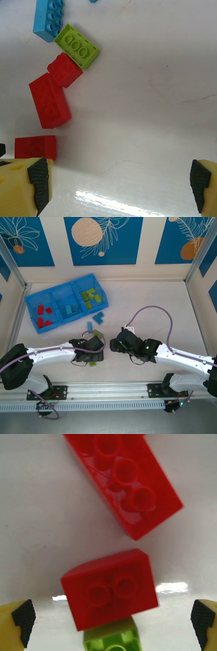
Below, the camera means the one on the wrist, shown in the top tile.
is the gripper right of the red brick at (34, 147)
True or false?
true
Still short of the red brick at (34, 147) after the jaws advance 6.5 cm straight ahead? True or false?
true
